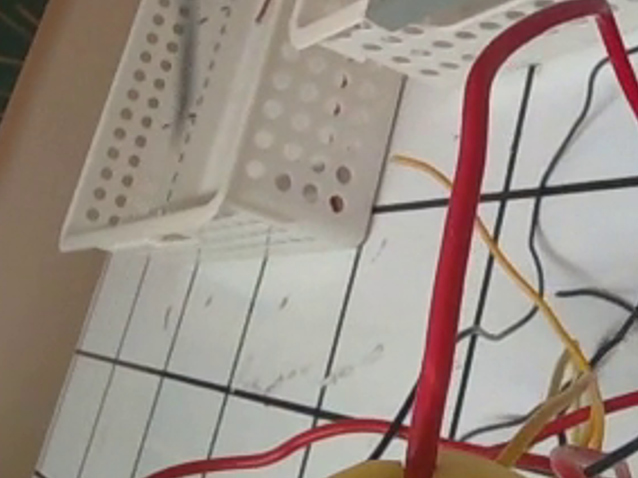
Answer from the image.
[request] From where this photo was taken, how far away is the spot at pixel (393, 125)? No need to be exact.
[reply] I'd say 0.45 m.
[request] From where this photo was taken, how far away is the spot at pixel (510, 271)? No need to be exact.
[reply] I'd say 0.33 m.
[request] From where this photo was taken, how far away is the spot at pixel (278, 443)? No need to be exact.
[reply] I'd say 0.45 m.
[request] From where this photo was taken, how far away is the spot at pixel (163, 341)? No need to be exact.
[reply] I'd say 0.62 m.
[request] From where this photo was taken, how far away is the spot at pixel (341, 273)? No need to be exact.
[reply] I'd say 0.44 m.
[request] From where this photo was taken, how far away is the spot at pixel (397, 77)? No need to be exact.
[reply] I'd say 0.45 m.
